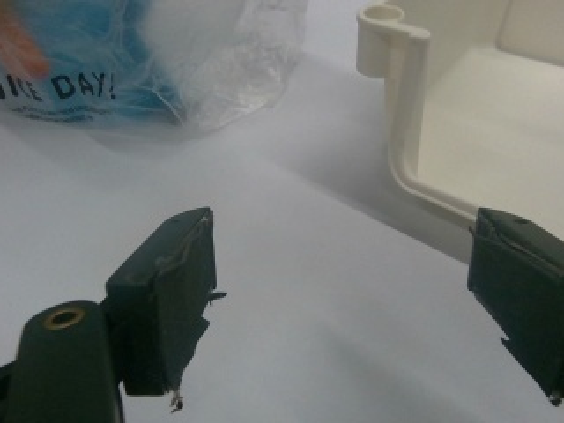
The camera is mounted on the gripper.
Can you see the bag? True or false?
True.
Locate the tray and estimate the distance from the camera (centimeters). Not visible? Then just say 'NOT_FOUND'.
(404, 106), 15.5 cm
